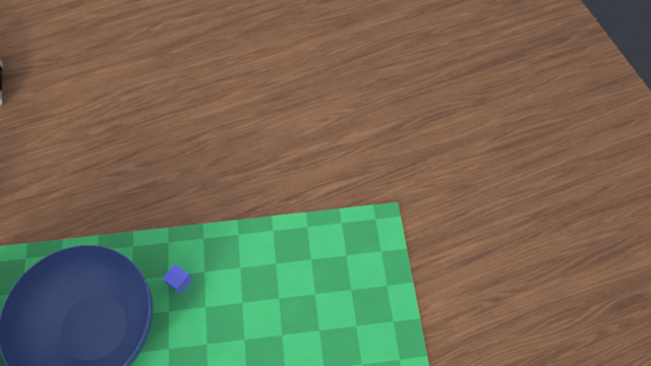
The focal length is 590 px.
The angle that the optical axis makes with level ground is 64°.
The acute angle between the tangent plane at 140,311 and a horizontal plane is 37°.
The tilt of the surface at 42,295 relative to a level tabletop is 47°.
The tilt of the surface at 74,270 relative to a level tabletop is 47°.
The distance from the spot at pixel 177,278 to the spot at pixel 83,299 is 4.8 inches.
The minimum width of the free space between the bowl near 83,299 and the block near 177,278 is 0.9 inches.
